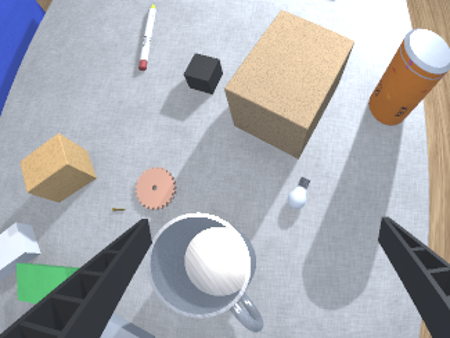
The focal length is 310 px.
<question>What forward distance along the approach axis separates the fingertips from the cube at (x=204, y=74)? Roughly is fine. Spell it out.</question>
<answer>two hundred fifty-four millimetres</answer>
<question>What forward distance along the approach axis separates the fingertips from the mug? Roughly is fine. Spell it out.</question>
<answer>one hundred fifty-seven millimetres</answer>
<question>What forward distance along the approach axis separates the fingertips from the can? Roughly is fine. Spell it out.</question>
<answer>one hundred sixty millimetres</answer>
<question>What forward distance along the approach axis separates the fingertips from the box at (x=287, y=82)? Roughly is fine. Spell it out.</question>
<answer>one hundred seventy-seven millimetres</answer>
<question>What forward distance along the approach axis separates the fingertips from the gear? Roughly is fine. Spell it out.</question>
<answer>two hundred two millimetres</answer>
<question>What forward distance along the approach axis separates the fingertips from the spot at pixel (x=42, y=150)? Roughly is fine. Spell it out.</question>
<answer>one hundred seventy-one millimetres</answer>
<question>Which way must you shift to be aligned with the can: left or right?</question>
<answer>right</answer>
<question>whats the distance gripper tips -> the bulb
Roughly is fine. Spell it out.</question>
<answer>one hundred ninety-nine millimetres</answer>
